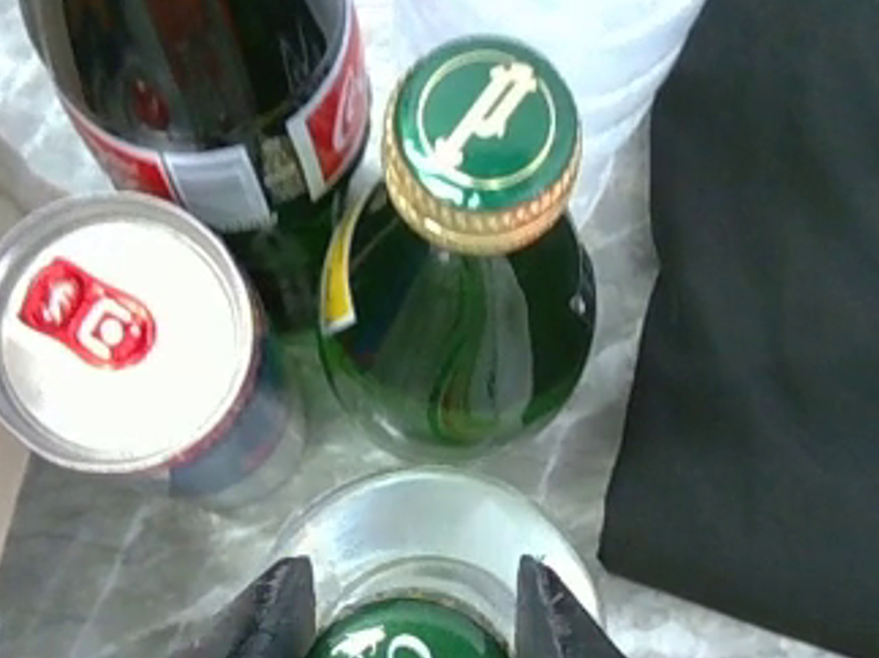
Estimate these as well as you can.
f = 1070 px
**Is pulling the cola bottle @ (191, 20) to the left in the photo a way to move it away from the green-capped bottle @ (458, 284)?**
Yes

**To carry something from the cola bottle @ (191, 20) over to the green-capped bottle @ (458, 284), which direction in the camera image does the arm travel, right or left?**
Right

